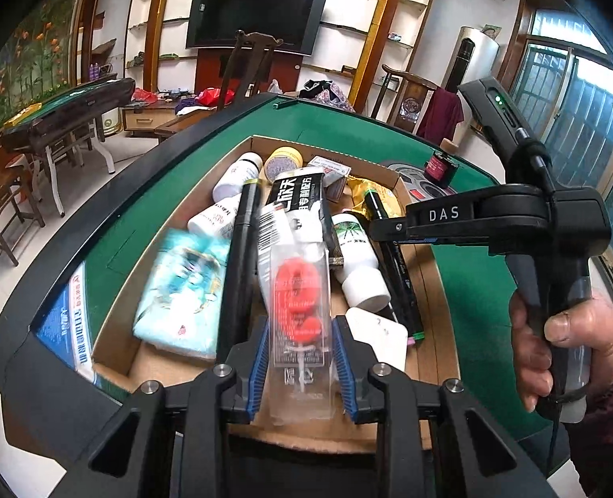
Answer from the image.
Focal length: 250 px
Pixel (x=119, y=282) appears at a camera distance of 14.9 cm.
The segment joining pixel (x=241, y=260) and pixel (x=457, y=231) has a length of 11.7 cm.
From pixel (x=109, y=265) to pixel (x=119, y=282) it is 2.4 cm.
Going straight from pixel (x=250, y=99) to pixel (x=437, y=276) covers 64.2 cm.
